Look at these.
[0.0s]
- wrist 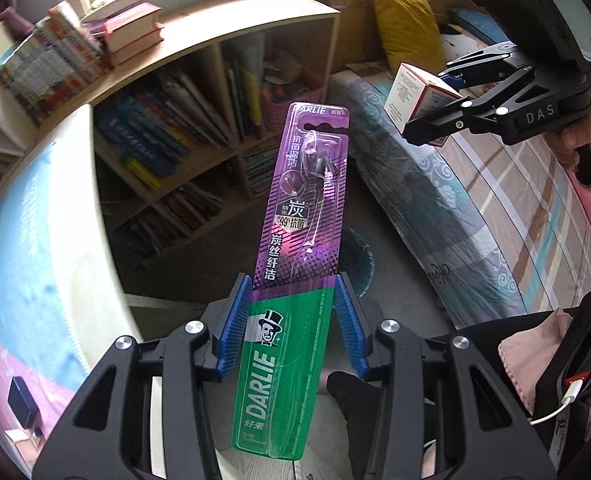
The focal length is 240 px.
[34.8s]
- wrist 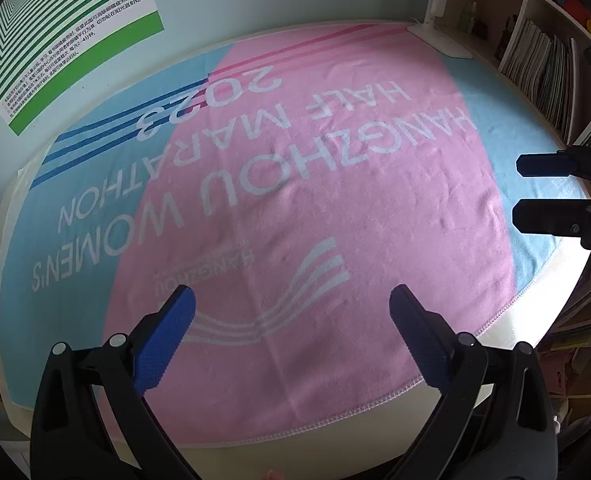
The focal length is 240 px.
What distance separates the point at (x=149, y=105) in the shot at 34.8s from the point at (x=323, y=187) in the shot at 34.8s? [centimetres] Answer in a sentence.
It comes to 30.4 centimeters.
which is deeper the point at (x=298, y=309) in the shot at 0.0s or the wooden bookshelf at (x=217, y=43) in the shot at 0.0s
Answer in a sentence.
It's the wooden bookshelf at (x=217, y=43) in the shot at 0.0s.
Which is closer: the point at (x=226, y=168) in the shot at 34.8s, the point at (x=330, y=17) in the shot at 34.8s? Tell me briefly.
Going with the point at (x=226, y=168) in the shot at 34.8s.
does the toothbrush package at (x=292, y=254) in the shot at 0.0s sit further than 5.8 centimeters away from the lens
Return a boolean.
True
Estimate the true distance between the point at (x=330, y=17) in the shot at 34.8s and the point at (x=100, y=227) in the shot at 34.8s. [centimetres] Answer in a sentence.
I get 58.7 centimeters.
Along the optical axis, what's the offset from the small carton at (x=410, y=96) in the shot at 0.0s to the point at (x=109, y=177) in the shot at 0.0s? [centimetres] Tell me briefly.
Around 36.5 centimeters, I think.
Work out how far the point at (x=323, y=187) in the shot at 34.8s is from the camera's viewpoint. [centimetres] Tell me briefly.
Around 21.2 centimeters.
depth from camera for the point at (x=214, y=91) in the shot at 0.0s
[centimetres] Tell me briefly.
About 43.6 centimeters from the camera.
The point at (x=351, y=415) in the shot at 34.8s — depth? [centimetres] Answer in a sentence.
The camera is 14.6 centimeters from the point at (x=351, y=415) in the shot at 34.8s.
